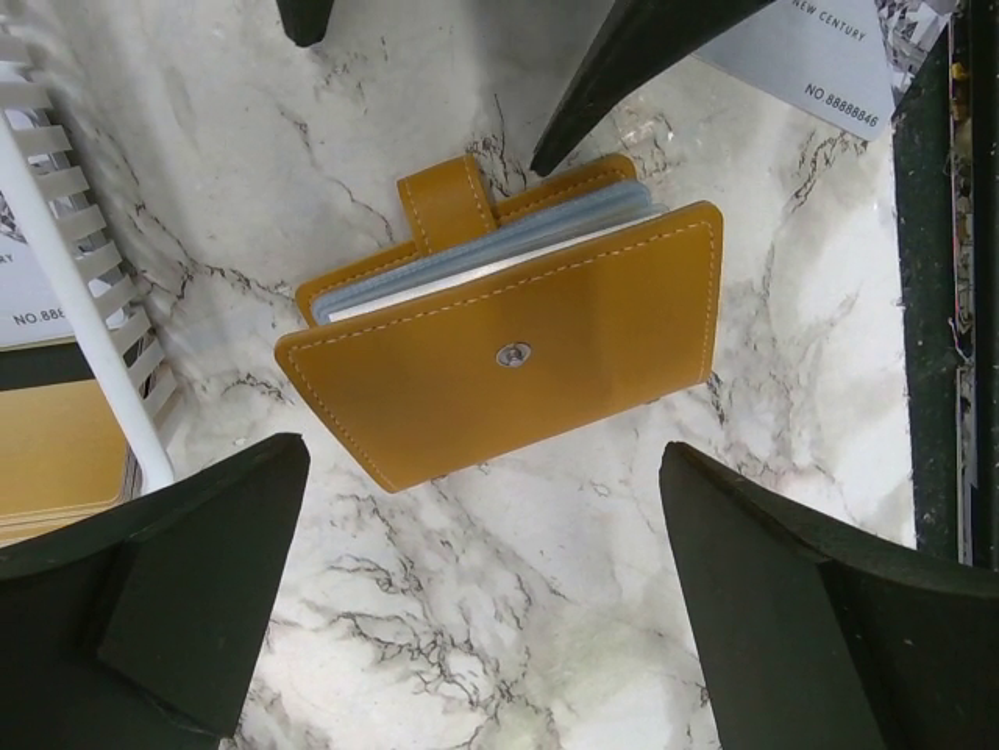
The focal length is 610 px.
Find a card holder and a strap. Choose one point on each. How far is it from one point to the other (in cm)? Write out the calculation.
Card holder: at (431, 383), depth ≈ 14.9 cm
Strap: at (445, 202), depth ≈ 15.9 cm
Offset across the image ≈ 4.7 cm
Depth offset = 15.9 - 14.9 = 1.0 cm
Straight-line distance = √(offset across the image² + depth offset²) = √(4.7² + 1.0²) = 4.8 cm
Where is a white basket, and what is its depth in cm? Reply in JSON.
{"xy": [42, 225], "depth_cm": 12.5}
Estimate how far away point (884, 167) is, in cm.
18.0
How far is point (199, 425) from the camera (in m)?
0.195
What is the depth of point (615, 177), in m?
0.168
